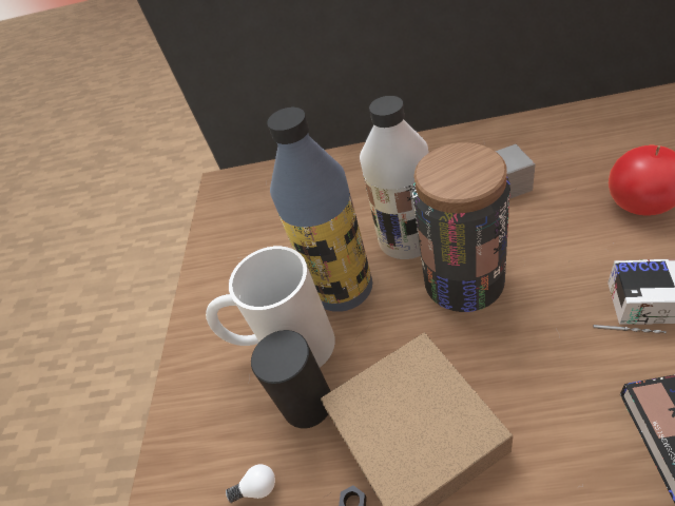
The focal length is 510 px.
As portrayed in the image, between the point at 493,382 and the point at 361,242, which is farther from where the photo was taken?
the point at 361,242

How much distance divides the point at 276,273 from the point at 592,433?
0.972 ft

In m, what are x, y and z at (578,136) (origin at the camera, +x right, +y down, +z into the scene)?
(0.301, -0.146, 0.623)

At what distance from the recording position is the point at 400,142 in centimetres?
45.5

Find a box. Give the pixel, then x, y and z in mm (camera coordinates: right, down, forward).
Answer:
(417, 426), at (62, 135, 394)

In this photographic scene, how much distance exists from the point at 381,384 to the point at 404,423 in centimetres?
3.9

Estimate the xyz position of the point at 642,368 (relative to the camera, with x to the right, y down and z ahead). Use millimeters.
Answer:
(258, 97, 419)

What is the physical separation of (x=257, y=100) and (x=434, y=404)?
1.754 ft

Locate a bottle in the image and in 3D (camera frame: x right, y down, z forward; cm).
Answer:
[317,213], at (-1.6, -3.3, 42.1)

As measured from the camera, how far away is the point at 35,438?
1.63 meters

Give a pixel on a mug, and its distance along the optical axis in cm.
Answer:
(269, 287), 48.2 cm

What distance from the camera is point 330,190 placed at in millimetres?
416

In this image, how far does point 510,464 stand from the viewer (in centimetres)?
39.3

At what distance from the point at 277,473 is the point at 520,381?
0.22 metres

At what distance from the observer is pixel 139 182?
2448 mm

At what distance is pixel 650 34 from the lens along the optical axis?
0.70 metres

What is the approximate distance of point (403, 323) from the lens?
499mm

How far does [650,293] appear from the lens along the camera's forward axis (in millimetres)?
425
